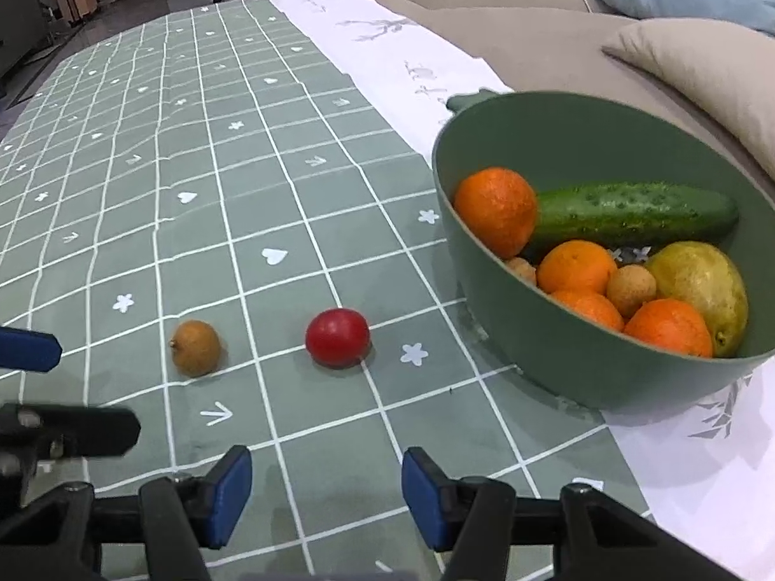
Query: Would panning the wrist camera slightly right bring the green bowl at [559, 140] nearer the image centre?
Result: yes
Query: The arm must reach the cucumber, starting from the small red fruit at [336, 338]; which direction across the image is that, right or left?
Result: right
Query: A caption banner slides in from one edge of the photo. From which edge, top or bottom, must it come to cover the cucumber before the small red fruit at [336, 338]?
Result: top
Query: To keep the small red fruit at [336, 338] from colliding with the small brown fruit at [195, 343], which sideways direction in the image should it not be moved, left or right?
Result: left
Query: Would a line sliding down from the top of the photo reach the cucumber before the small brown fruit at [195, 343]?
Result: yes
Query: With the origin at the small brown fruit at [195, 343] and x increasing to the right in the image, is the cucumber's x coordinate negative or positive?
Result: positive
